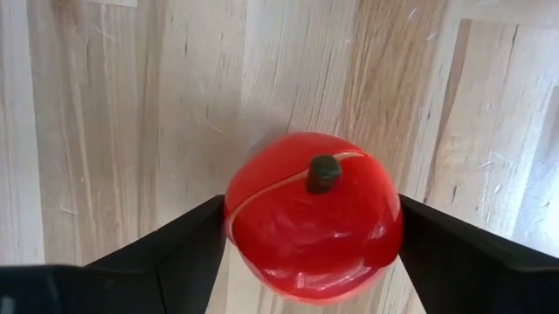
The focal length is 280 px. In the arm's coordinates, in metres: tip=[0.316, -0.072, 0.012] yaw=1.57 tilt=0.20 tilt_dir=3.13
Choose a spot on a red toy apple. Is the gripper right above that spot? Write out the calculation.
Red toy apple: at (312, 214)
Where the gripper would land: (311, 206)
Gap right in the image ≈ -0.002 m
Gap up in the image ≈ 0.006 m (measured parallel to the ground, though from here the point appears below the landing spot)
Image right, in the arm's axes = (cos(yaw), sin(yaw)) = (cos(1.57), sin(1.57)) = (0.001, 1.000)
Image up, in the arm's axes = (-sin(yaw), cos(yaw)) = (-1.000, 0.001)
Move = gap right × image right + gap up × image up = -0.002 × (0.001, 1.000) + 0.006 × (-1.000, 0.001) = (-0.006, -0.002) m
New position = tip + move = (0.316, -0.072) + (-0.006, -0.002) = (0.310, -0.074) m
Length of the move = √((-0.006)² + (-0.002)²) = 0.006 m
Lined up (within 0.02 m)? 0.006 < 0.02, so yes
